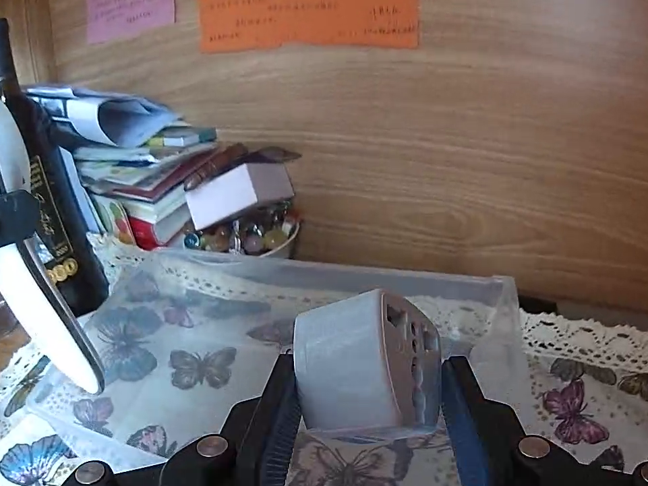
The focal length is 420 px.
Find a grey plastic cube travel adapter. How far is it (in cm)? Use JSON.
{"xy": [364, 367], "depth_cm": 9.9}
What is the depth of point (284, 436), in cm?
8.7
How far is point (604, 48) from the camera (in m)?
0.243
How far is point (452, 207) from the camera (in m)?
0.358
